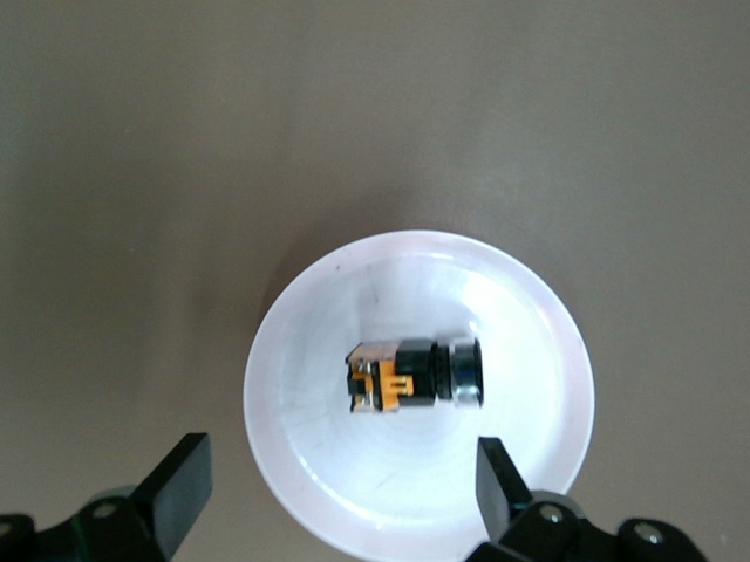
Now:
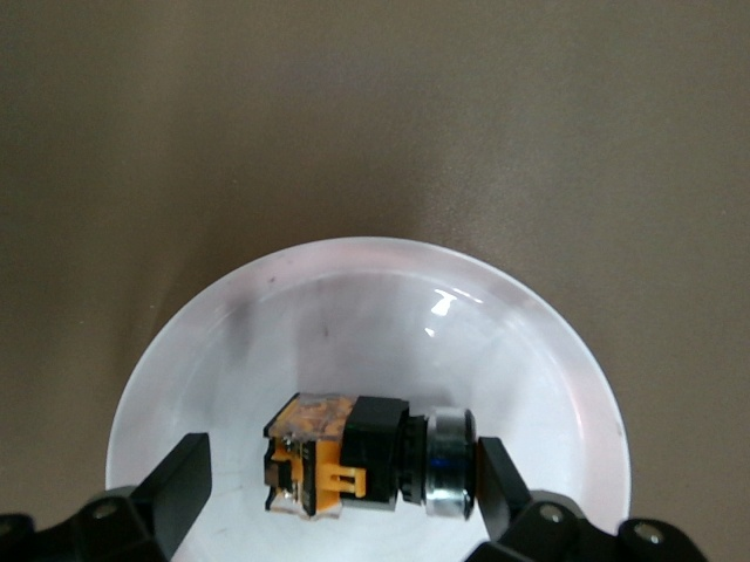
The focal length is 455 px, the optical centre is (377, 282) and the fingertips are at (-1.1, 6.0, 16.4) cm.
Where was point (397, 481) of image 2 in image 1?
[433, 384]
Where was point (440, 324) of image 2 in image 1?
[453, 285]
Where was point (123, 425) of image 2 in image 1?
[251, 374]
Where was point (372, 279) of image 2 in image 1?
[404, 260]
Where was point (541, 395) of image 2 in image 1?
[526, 325]
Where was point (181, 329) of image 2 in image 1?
[281, 306]
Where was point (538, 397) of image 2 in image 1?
[524, 326]
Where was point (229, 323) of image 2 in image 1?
[311, 300]
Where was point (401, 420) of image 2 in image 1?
[432, 348]
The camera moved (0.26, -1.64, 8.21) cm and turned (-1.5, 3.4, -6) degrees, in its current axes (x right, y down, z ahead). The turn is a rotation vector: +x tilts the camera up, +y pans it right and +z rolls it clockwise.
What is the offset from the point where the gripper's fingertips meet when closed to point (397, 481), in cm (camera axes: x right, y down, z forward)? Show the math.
Same point in image 1: (433, 384)
Lens distortion: small
With the camera's turn undone = (433, 384) rotated by (1.5, -3.4, 6) degrees = (395, 375)
Disparity in y = 375 - 481 = -106 px
Pixels from centre = 375 - 282 = 93 px
Depth = (focal length * move down - pixels from centre * move ahead) / disparity = (455 * (-1.64) - 93 * 8.21) / (-106) = (-746.2 - 763.53) / (-106) = -1509.73 / (-106) = 14.2 cm
Right of the camera = (x - centre x) * depth / focal length = (397 - 377) * 14.2 / 455 = 0.6 cm
Down from the camera = (y - centre y) * depth / focal length = (481 - 282) * 14.2 / 455 = 6.2 cm
From the fingertips = (right, down, depth) - fingertips = (0.6, 6.2, 14.2) - (-1.1, 6.0, 16.4) = (1.7, 0.2, -2.2) cm
Between the fingers? yes
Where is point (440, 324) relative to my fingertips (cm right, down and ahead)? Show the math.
Same point in image 1: (453, 285)
Lens distortion: small
With the camera's turn undone = (453, 285) rotated by (1.5, -3.4, 6) degrees = (425, 280)
Disparity in y = 280 - 324 = -44 px
Pixels from centre = 280 - 282 = -2 px
Depth = (focal length * move down - pixels from centre * move ahead) / disparity = (455 * (-1.64) - (-2) * 8.21) / (-44) = (-746.2 - (-16.42)) / (-44) = -729.78 / (-44) = 16.6 cm
Right of the camera = (x - centre x) * depth / focal length = (440 - 377) * 16.6 / 455 = 2.3 cm
Down from the camera = (y - centre y) * depth / focal length = (324 - 282) * 16.6 / 455 = 1.5 cm
From the fingertips = (right, down, depth) - fingertips = (2.3, 1.5, 16.6) - (-1.1, 6.0, 16.4) = (3.4, -4.5, 0.2) cm
Between the fingers? no
